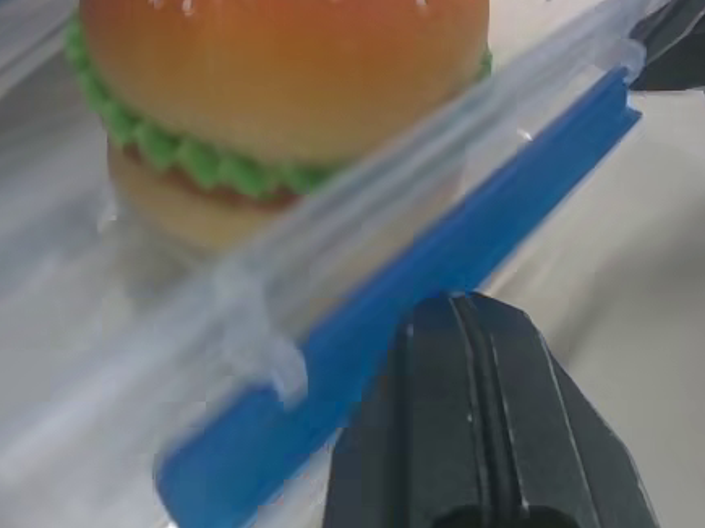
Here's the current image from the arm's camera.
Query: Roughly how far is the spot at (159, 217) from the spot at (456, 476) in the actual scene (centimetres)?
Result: About 11.7 centimetres apart.
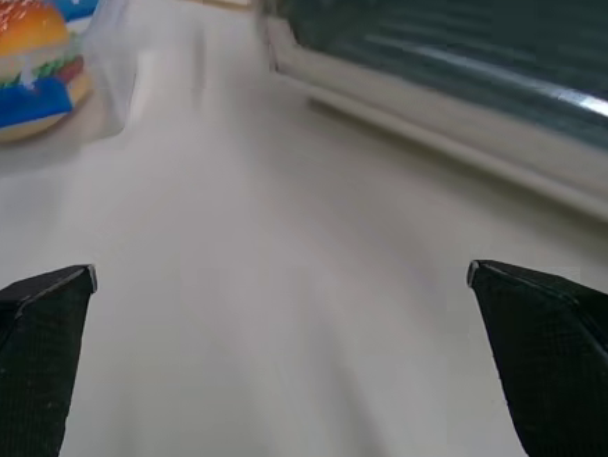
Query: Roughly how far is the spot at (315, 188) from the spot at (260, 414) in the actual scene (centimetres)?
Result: About 11.5 centimetres apart.
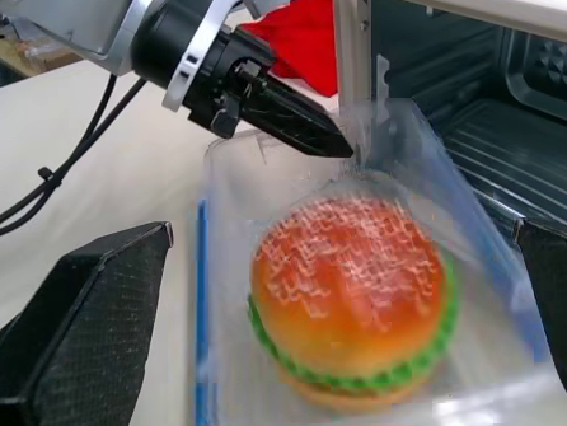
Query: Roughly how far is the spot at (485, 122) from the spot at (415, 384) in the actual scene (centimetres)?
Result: About 25.7 centimetres apart.
